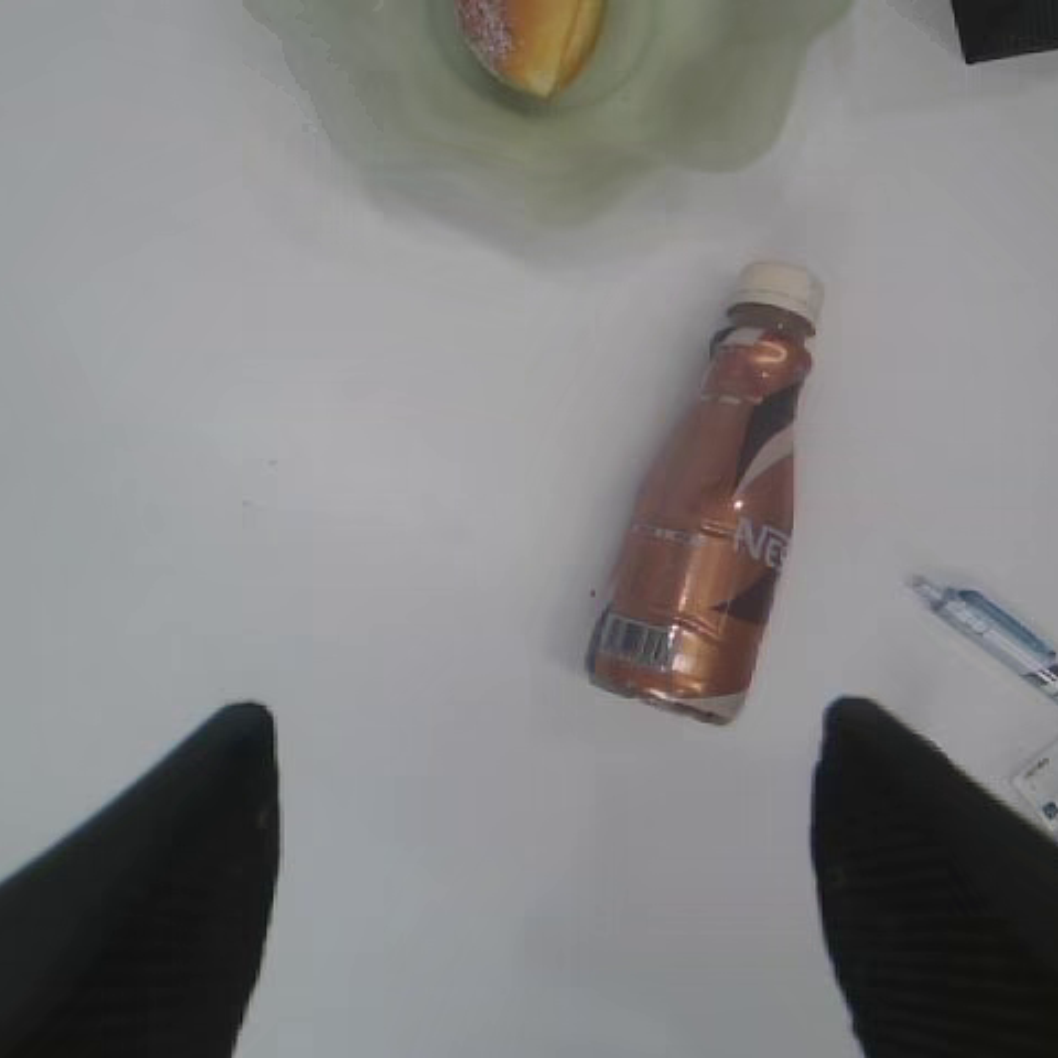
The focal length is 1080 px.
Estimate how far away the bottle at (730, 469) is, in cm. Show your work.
True size ≈ 16.3 cm
Opposite edges: (657, 704), (795, 266)
Size in pixels = √((795 − 657)² + (704 − 266)²) = 459 px
Distance from the camera = focal length × true size ÷ size in pixels = 1080 × 16.3 ÷ 459 = 38.4 cm
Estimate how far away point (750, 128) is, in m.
0.43
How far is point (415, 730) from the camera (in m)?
0.41
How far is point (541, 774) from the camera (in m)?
0.41
